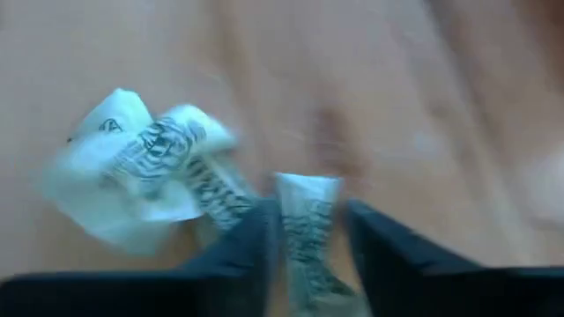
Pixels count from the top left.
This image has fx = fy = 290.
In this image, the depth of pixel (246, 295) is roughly 2.5 in.
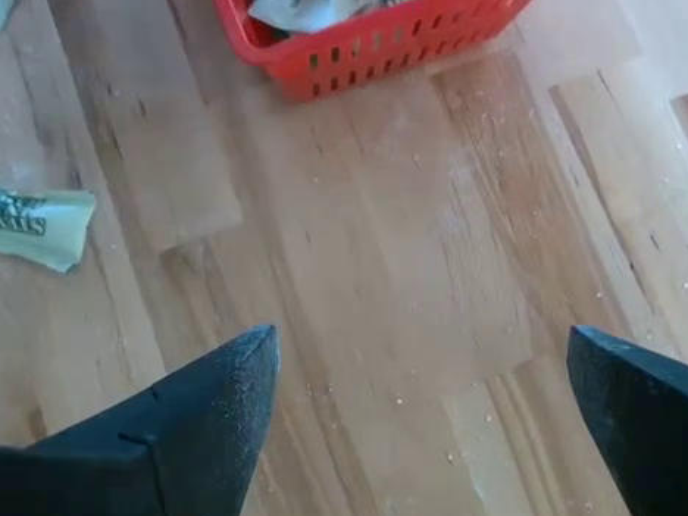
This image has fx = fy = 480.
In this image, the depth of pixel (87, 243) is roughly 7.2 in.
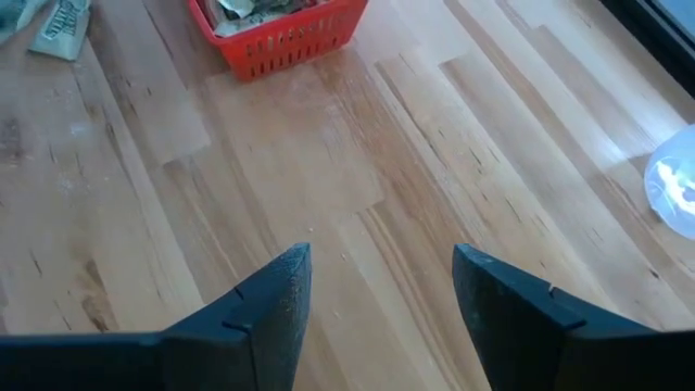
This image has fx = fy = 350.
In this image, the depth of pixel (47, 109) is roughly 9.0 in.
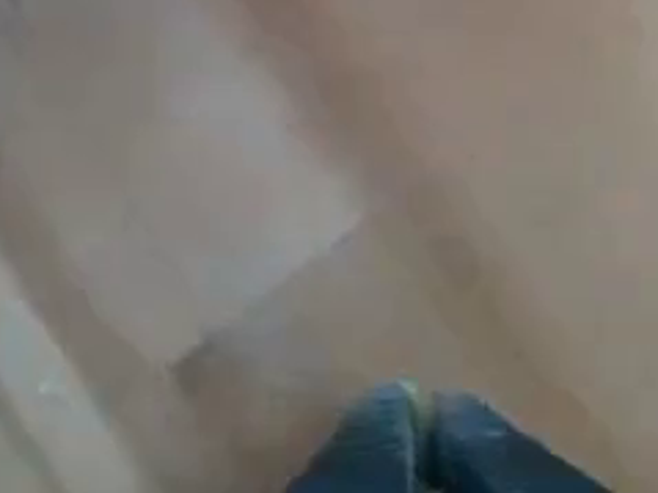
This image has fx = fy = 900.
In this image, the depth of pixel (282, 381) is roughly 4.7 in.
